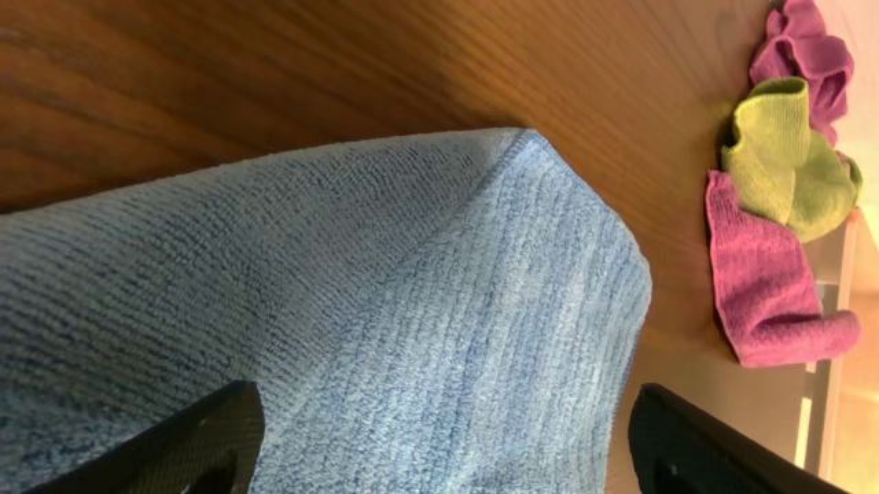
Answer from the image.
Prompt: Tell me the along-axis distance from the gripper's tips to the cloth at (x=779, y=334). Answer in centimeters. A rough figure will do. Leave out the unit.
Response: 23

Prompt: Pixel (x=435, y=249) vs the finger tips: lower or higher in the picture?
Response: higher

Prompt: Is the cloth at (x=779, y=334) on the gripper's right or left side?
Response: right

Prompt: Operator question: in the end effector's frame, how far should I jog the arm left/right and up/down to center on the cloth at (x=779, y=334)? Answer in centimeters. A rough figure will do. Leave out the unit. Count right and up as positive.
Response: 28, -16

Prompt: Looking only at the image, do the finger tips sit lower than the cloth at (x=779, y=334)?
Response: yes

